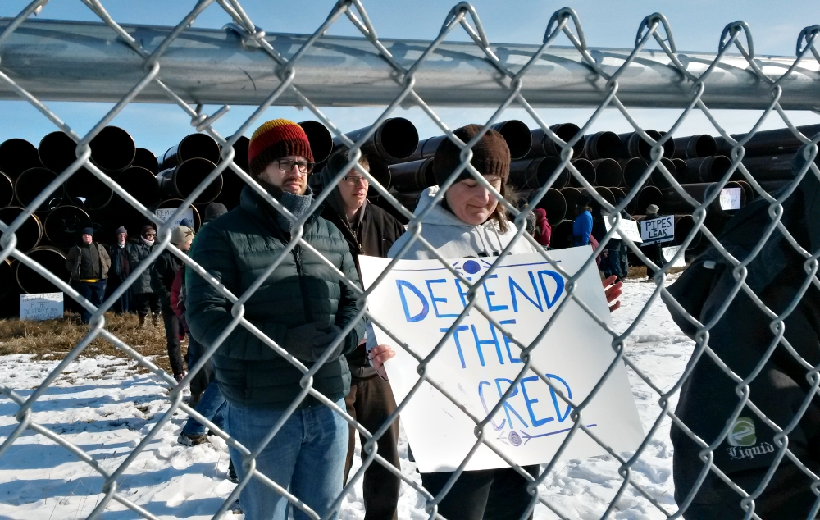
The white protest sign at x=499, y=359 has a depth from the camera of 1.84 meters.
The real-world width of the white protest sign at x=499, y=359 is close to 0.67 meters.
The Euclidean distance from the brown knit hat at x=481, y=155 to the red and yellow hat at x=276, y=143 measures 0.60 meters.
